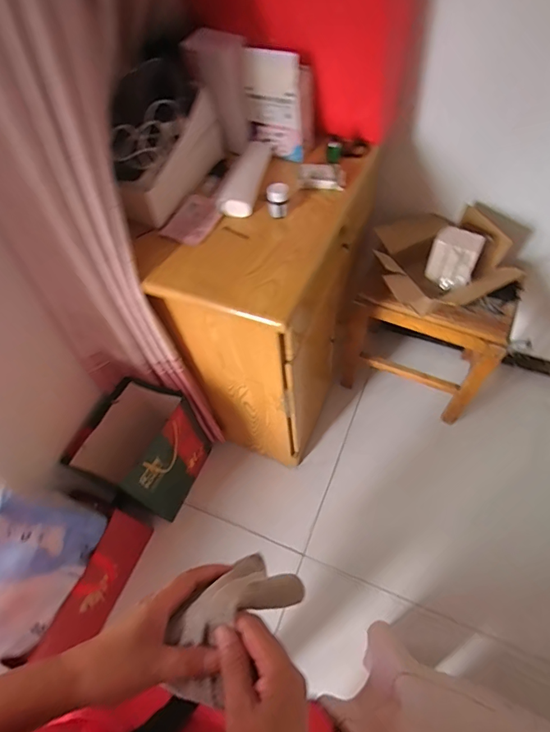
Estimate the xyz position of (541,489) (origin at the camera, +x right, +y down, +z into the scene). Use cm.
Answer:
(74.7, 34.6, 122.4)

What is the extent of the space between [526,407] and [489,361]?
1.498ft

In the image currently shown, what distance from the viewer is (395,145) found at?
0.93 meters

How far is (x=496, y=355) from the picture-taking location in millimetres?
961

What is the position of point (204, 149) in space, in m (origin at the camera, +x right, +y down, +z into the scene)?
(-0.119, -0.362, 0.730)

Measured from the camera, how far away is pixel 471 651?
104.6 cm

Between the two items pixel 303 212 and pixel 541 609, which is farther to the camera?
pixel 541 609

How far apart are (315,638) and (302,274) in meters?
0.86

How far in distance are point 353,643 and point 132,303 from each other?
0.92 meters

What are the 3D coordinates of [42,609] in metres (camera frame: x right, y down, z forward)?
(-0.416, 0.436, 0.781)

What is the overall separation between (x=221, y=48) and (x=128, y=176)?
0.778 ft

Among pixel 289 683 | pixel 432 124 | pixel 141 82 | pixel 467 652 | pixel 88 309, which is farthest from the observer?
pixel 467 652

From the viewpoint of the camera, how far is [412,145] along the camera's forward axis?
92.7 cm

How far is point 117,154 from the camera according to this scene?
65.8 cm

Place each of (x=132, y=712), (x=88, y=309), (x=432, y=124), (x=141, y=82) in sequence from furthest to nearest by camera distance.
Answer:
(x=432, y=124), (x=88, y=309), (x=141, y=82), (x=132, y=712)

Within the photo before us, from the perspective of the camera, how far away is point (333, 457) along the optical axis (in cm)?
128.5

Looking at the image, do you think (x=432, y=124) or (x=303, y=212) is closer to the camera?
(x=303, y=212)

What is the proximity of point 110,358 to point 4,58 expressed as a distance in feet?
1.82

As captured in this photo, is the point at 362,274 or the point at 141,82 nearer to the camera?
the point at 141,82

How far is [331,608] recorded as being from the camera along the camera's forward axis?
105.7 cm

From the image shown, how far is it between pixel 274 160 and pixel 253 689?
0.78m

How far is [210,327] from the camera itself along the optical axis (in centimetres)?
76.1

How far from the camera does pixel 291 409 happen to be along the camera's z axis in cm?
93.8
